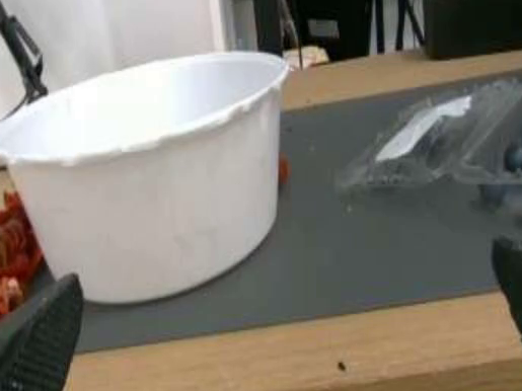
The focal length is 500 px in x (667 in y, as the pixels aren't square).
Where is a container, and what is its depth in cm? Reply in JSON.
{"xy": [143, 167], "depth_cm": 28.5}
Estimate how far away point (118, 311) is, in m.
0.330
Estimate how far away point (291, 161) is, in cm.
50.0
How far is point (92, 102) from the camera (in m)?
0.460
